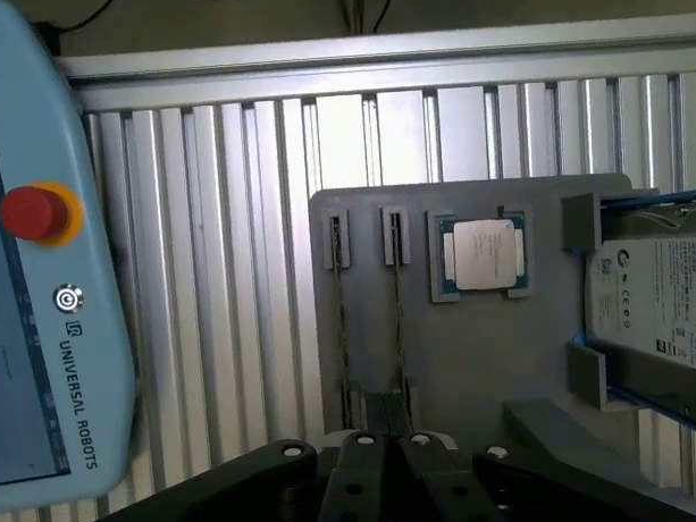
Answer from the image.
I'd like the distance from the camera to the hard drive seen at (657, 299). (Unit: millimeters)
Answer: 217 millimeters.
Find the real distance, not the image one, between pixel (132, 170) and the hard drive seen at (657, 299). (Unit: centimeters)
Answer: My estimate is 31.6 centimeters.
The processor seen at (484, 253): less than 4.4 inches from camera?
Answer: No.
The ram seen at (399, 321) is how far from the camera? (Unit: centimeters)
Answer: 28.5 centimeters from the camera.
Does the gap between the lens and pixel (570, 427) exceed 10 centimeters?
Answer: Yes.
